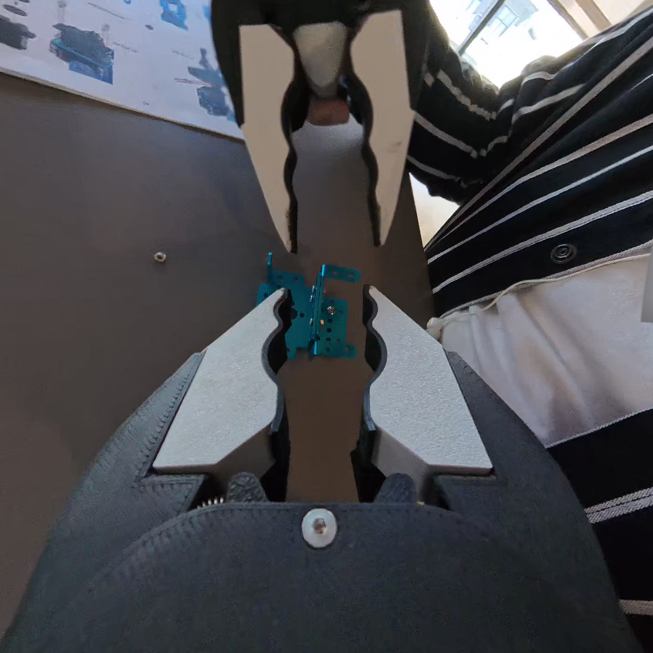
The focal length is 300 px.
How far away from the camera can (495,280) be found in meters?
0.23

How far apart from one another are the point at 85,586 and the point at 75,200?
0.19 m

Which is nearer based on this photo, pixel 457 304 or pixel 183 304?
pixel 183 304

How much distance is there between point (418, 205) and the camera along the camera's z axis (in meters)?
0.48

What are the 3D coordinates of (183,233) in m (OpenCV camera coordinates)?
(-0.090, -0.059, 0.188)

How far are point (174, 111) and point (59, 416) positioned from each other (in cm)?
21.3

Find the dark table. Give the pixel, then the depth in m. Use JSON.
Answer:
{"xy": [66, 308], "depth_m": 0.147}

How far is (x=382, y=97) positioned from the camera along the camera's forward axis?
138 millimetres

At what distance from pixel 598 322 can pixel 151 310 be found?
0.25 m

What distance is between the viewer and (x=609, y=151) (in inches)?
7.65

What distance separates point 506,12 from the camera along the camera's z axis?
2.60 metres

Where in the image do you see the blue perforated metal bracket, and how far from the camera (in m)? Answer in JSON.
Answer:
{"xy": [314, 318], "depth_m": 0.186}

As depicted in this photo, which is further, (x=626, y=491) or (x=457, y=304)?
(x=457, y=304)

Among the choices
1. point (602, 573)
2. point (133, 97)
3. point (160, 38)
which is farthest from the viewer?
point (160, 38)

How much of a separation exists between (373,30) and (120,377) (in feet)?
0.65

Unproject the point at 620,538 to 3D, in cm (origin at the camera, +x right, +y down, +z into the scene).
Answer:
(12.7, 9.1, 13.3)

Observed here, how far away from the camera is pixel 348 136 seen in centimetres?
31.4

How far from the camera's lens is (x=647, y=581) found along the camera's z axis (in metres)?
0.13

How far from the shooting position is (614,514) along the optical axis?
136mm
